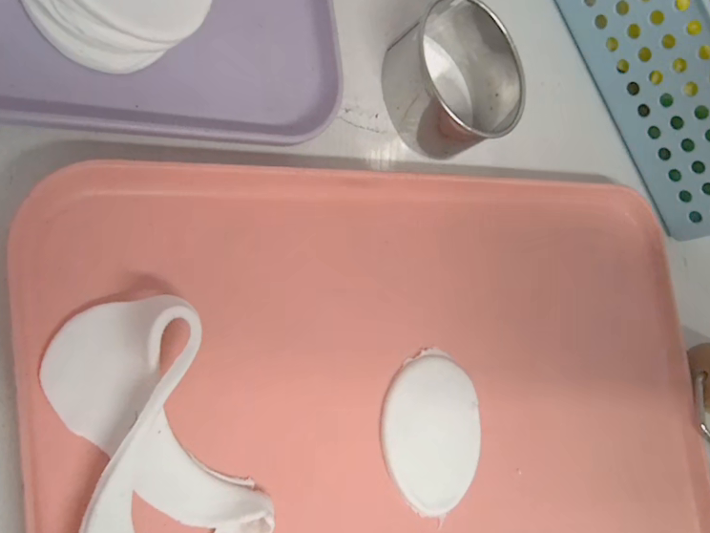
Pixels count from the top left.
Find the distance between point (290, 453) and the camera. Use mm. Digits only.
277
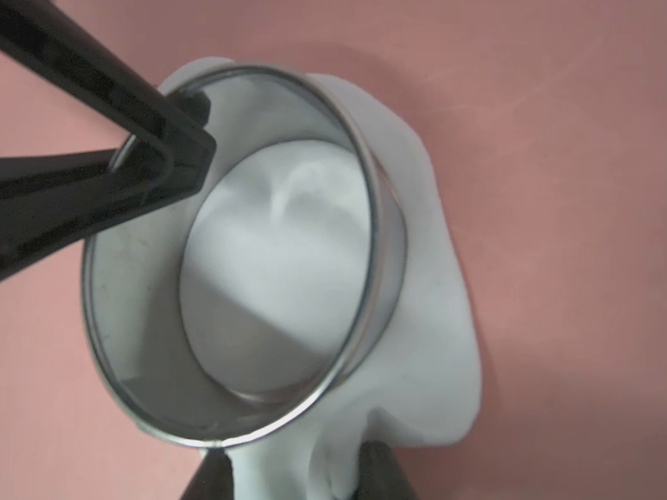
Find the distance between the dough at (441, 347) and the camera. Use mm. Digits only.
100
